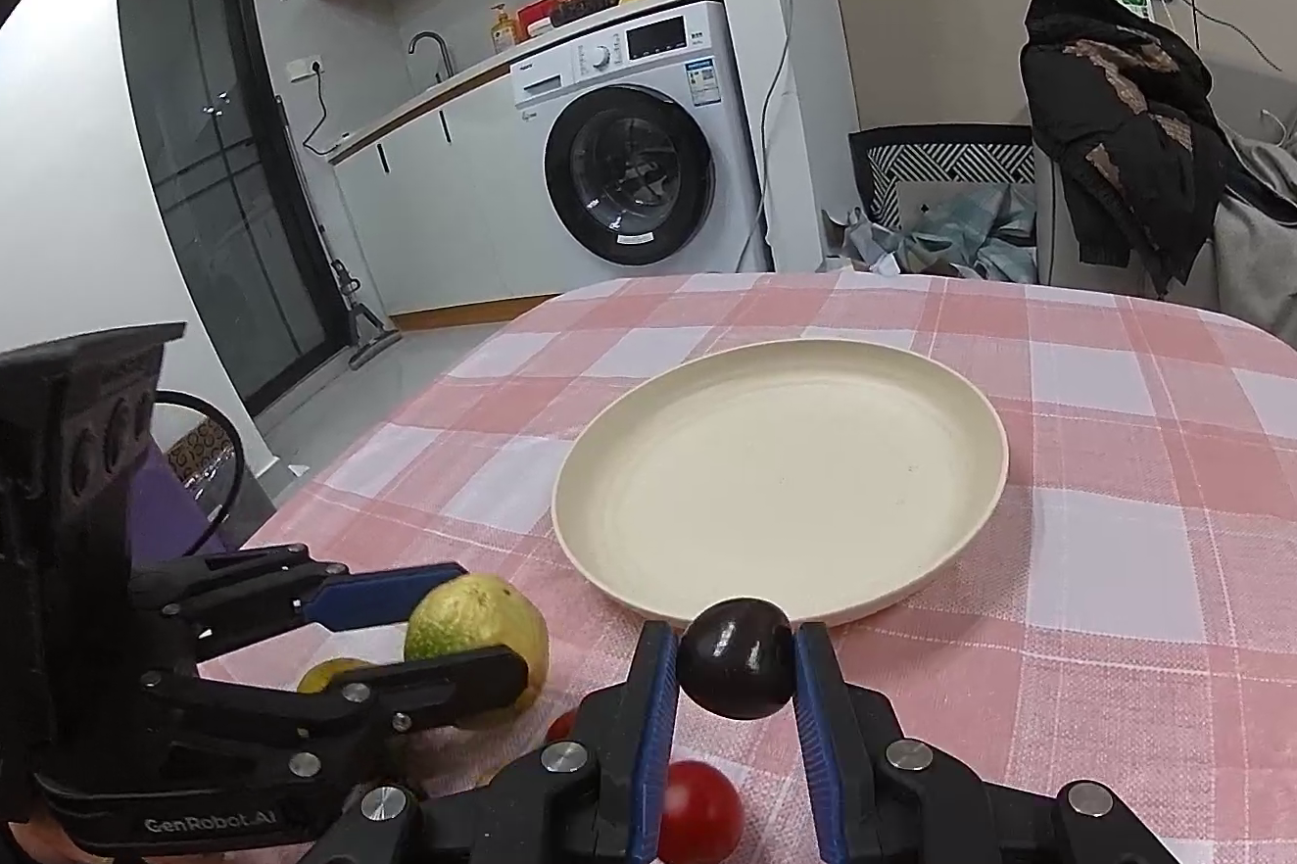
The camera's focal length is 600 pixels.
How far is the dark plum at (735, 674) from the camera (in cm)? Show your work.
Physical span ≈ 2.5 cm
Edges: (733, 600), (737, 720)
Span in the image = √((737 − 733)² + (720 − 600)²) = 120 px
Distance = focal length × physical span ÷ span in the image = 600 × 2.5 ÷ 120 = 12.5 cm
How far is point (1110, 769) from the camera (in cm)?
14.5
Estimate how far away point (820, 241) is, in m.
1.514
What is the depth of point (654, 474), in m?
0.299
